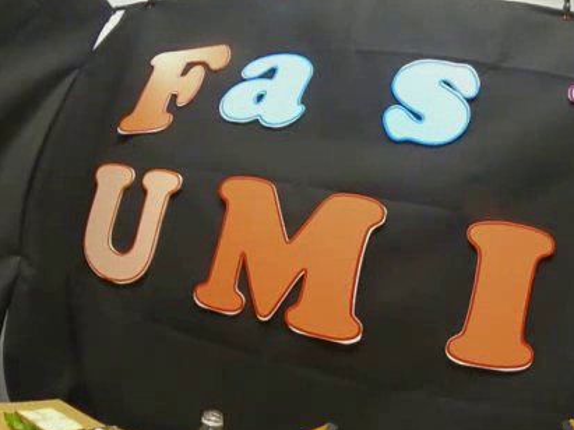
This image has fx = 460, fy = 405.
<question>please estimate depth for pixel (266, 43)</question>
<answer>98.5 centimeters</answer>
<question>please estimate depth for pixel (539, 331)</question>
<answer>61.4 centimeters</answer>
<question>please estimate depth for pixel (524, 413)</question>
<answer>57.9 centimeters</answer>
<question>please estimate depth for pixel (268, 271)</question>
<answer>81.8 centimeters</answer>
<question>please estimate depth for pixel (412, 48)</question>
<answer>84.9 centimeters</answer>
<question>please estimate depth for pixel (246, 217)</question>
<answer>86.5 centimeters</answer>
